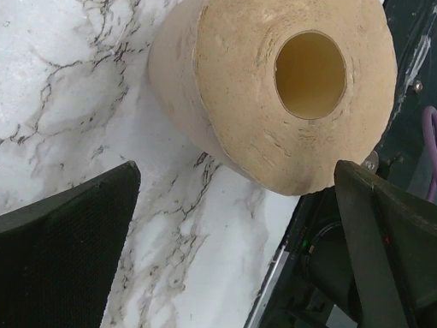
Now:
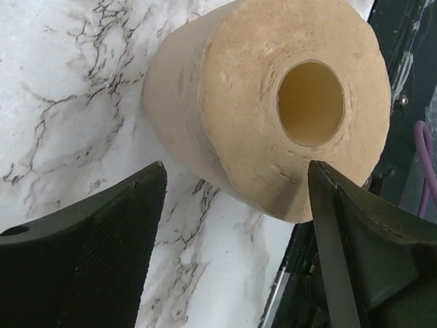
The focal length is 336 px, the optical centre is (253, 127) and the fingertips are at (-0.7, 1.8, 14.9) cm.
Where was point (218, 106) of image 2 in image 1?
[212, 71]
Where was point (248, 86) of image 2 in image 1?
[244, 53]
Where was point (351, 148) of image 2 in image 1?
[351, 125]
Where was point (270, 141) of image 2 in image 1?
[265, 110]
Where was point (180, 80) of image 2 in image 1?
[178, 45]
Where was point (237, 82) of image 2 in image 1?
[233, 48]
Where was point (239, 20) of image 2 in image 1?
out of view
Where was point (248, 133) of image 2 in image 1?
[242, 100]
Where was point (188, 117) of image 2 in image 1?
[184, 82]
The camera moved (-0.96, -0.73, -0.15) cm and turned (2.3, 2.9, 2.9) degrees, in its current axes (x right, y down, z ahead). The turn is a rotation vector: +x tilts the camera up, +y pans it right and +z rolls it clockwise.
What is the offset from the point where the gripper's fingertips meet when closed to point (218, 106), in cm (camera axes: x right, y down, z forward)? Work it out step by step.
In image 1: (212, 71)
Lens distortion: small
With the camera's turn undone = (212, 71) rotated by (-2.3, -2.9, -2.9) degrees = (192, 87)
Disparity in x = 192 − 218 = -26 px
Pixels from centre = 192 − 253 = -61 px
Depth = (focal length × move right − pixels from centre × move ahead) ÷ disparity = (336 × (-0.96) − (-61) × (-0.15)) ÷ (-26) = (-322.56 − 9.15) ÷ (-26) = -331.71 ÷ (-26) = 12.8 cm
Right of the camera = (x − centre x) × depth ÷ focal length = (218 − 253) × 12.8 ÷ 336 = -1.3 cm
Down from the camera = (y − centre y) × depth ÷ focal length = (106 − 127) × 12.8 ÷ 336 = -0.8 cm
Offset = (right, down, depth) − fingertips = (-1.3, -0.8, 12.8) − (-0.7, 1.8, 14.9) = (-0.6, -2.6, -2.1) cm
Is that point where the fingertips would close? no
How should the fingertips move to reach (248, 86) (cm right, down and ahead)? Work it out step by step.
In image 1: (244, 53)
Lens distortion: small
With the camera's turn undone = (244, 53) rotated by (-2.3, -2.9, -2.9) degrees = (224, 68)
Disparity in x = 224 − 248 = -24 px
Pixels from centre = 224 − 253 = -29 px
Depth = (focal length × move right − pixels from centre × move ahead) ÷ disparity = (336 × (-0.96) − (-29) × (-0.15)) ÷ (-24) = (-322.56 − 4.35) ÷ (-24) = -326.91 ÷ (-24) = 13.6 cm
Right of the camera = (x − centre x) × depth ÷ focal length = (248 − 253) × 13.6 ÷ 336 = -0.2 cm
Down from the camera = (y − centre y) × depth ÷ focal length = (86 − 127) × 13.6 ÷ 336 = -1.7 cm
Offset = (right, down, depth) − fingertips = (-0.2, -1.7, 13.6) − (-0.7, 1.8, 14.9) = (0.5, -3.5, -1.3) cm
Is that point where the fingertips would close? no
